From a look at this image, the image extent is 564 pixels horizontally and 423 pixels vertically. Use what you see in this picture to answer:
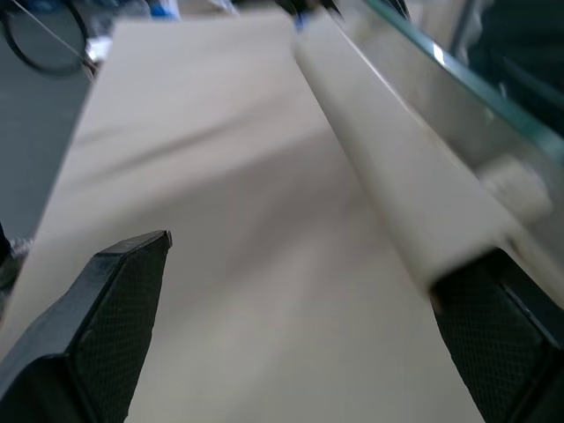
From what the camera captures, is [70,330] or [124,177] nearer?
[70,330]

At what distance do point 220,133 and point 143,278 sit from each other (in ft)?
0.854

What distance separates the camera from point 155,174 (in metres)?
0.284

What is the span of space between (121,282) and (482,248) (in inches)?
2.93

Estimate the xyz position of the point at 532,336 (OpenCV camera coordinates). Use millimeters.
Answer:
(44, 22, 59)

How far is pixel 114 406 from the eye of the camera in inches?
2.59

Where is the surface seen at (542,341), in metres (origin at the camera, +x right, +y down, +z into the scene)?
(0.044, 0.022, 0.058)

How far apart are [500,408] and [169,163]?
0.277m

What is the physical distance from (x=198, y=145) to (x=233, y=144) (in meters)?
0.032

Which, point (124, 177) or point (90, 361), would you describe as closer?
point (90, 361)

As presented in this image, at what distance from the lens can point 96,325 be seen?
6.1 centimetres

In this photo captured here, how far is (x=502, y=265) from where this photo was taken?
0.070 meters

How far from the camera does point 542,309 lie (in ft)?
0.201

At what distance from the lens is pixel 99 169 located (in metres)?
0.281

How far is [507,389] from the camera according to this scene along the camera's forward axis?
64 millimetres

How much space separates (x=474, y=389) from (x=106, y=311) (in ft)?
0.251

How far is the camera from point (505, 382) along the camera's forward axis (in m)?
0.064

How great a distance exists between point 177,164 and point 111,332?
24.3 cm

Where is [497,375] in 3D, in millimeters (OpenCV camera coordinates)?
(42, 32, 66)

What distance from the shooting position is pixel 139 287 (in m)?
0.078
